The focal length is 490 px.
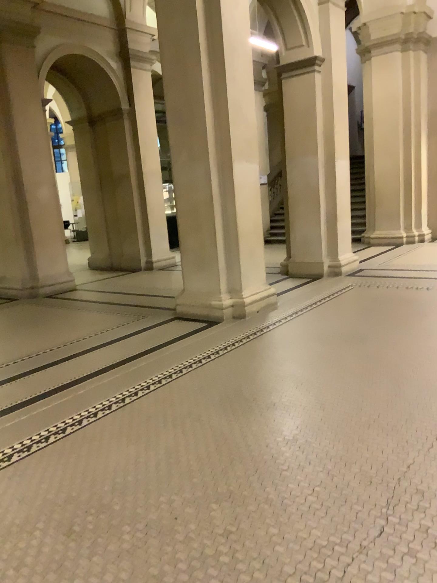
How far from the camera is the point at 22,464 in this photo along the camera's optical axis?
107 inches

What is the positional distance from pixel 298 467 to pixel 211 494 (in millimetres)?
469

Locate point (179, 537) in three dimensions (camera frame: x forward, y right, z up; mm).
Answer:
(2021, -157, -1051)

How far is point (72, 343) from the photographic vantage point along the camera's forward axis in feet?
16.3

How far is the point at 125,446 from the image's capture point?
2.82m

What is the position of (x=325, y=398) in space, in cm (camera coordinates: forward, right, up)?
(322, 72, -75)

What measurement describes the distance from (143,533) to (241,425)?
1.01 meters

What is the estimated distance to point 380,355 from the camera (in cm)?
394

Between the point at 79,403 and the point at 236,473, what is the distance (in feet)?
5.01

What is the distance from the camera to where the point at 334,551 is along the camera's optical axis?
1.87 meters

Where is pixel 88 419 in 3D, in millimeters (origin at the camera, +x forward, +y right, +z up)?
(3234, -859, -893)

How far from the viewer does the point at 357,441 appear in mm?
2637

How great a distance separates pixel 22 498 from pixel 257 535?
3.88 feet

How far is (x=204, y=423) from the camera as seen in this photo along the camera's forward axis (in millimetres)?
3018

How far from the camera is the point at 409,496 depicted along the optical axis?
215 cm

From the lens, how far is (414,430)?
2707 mm
